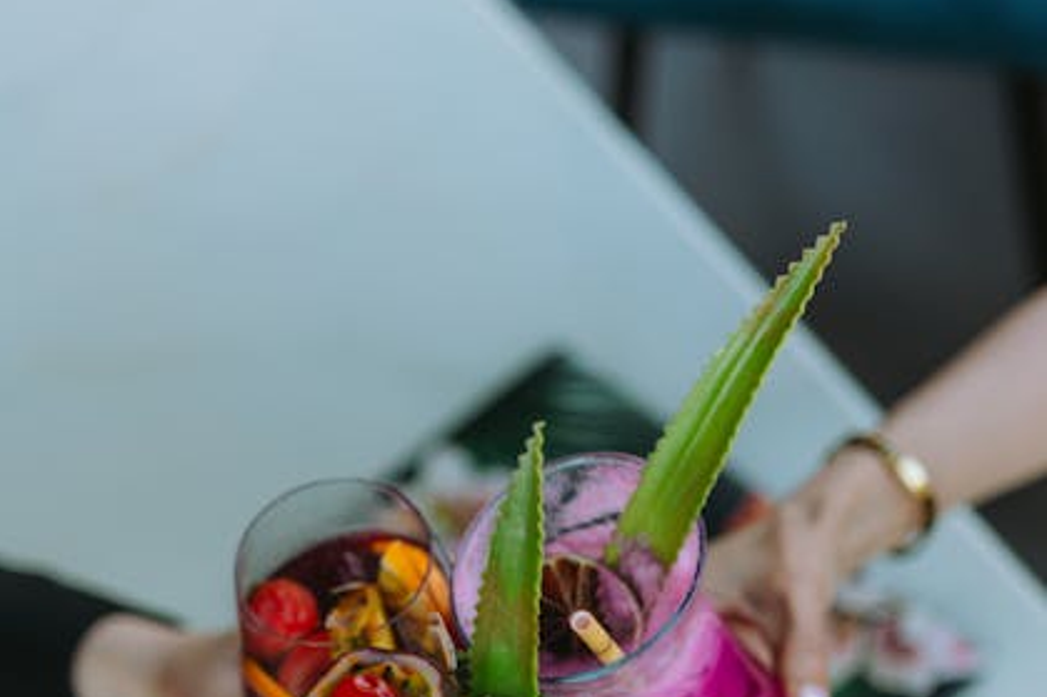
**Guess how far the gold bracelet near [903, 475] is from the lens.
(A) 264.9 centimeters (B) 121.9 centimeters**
(B) 121.9 centimeters

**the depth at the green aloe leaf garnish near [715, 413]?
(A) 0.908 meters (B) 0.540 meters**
(A) 0.908 meters

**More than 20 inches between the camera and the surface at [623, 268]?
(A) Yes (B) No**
(A) Yes

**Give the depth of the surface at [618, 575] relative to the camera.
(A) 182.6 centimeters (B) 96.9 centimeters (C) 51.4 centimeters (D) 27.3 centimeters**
(B) 96.9 centimeters

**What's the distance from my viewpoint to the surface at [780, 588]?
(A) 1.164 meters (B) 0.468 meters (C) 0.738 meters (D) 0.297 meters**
(A) 1.164 meters

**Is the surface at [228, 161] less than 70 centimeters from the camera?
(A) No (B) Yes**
(A) No

